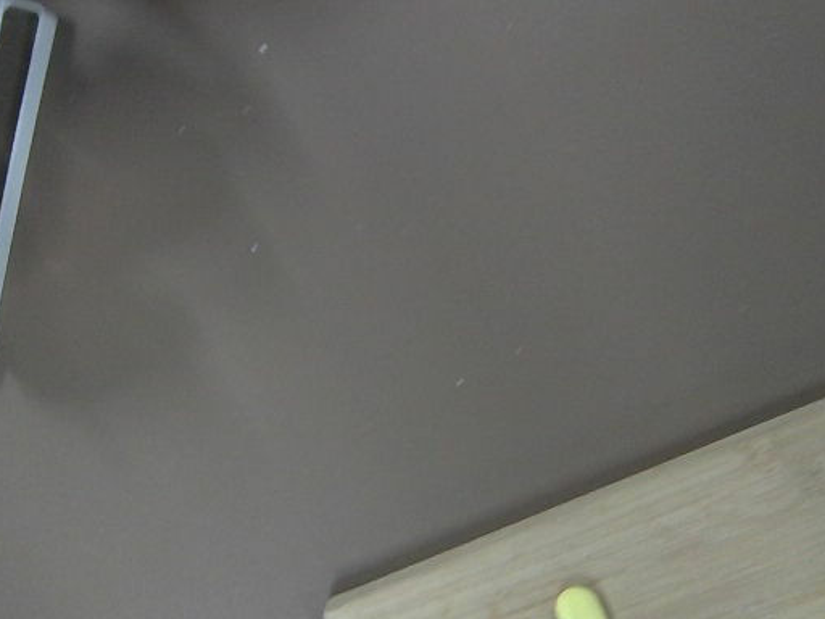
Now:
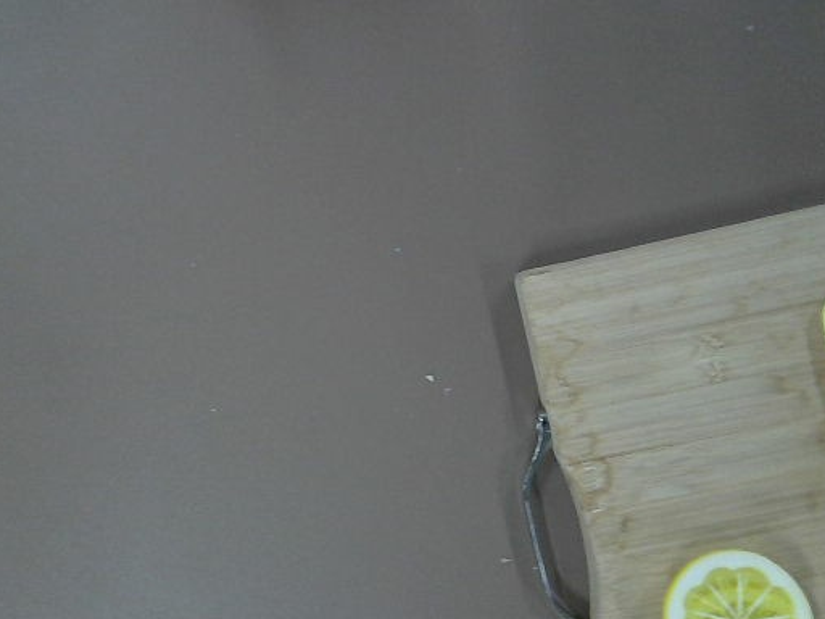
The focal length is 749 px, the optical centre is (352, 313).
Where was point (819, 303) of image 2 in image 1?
[555, 599]
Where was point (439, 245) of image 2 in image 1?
[267, 586]
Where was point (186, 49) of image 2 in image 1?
[52, 474]
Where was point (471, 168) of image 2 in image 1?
[276, 525]
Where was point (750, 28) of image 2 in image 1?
[460, 381]
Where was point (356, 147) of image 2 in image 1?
[189, 524]
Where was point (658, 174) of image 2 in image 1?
[417, 505]
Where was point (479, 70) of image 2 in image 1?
[264, 451]
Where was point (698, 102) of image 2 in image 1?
[434, 445]
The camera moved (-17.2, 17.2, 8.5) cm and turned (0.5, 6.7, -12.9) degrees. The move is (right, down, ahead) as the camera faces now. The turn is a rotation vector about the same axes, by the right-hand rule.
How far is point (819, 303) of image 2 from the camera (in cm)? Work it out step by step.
Match in image 1: (555, 599)
Lens distortion: small
Corrected for the turn = (555, 599) rotated by (-0.5, -6.7, 12.9) degrees = (397, 629)
Shift in x = 397 - 819 = -422 px
Pixels from centre = 397 - 352 = 45 px
Depth = (focal length * move right - pixels from centre * move ahead) / shift = (749 * (-17.2) - 45 * 8.5) / (-422) = (-12882.8 - 382.5) / (-422) = -13265.3 / (-422) = 31.4 cm
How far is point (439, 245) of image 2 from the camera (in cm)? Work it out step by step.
Match in image 1: (267, 586)
Lens distortion: small
Corrected for the turn = (267, 586) rotated by (-0.5, -6.7, 12.9) degrees = (115, 564)
Shift in x = 115 - 439 = -324 px
Pixels from centre = 115 - 352 = -237 px
Depth = (focal length * move right - pixels from centre * move ahead) / shift = (749 * (-17.2) - (-237) * 8.5) / (-324) = (-12882.8 - (-2014.5)) / (-324) = -10868.3 / (-324) = 33.5 cm
